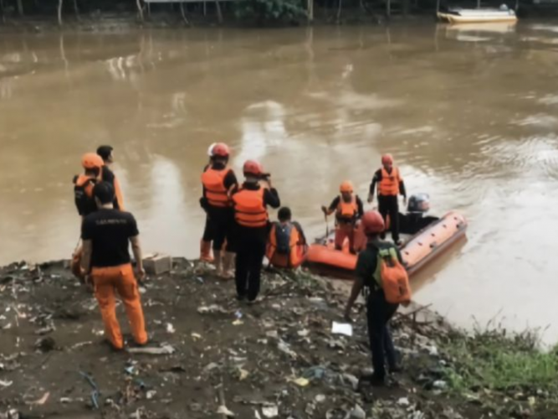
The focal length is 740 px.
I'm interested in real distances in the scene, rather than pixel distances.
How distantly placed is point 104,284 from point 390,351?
2322mm

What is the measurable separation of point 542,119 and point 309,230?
31.3ft

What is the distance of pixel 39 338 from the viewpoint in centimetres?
626

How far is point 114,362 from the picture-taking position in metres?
5.72

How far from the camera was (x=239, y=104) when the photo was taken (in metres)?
19.8

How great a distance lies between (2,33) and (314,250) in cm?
2781

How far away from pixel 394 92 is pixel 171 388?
664 inches

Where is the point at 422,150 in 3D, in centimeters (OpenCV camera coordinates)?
(305, -125, 1559)

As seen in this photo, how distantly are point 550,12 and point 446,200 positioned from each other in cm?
2993

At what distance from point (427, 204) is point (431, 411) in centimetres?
606

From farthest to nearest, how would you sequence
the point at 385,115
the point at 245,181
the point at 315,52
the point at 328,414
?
the point at 315,52, the point at 385,115, the point at 245,181, the point at 328,414

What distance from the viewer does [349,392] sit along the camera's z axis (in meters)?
5.63

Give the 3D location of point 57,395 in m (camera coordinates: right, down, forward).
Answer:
(-1.59, 1.33, 5.28)

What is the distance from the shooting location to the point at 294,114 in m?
18.8

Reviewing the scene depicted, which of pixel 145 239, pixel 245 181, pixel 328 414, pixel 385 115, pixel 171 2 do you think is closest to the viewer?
pixel 328 414

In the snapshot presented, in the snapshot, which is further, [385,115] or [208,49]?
[208,49]

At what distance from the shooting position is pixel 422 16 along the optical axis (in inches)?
1486

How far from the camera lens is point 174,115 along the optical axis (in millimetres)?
18539

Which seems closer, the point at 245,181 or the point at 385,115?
the point at 245,181

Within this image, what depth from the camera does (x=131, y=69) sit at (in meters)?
24.7

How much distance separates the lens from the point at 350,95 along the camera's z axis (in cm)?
2096

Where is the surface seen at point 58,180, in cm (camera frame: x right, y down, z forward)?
(-408, -53, 1357)

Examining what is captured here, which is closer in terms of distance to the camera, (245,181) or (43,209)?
(245,181)
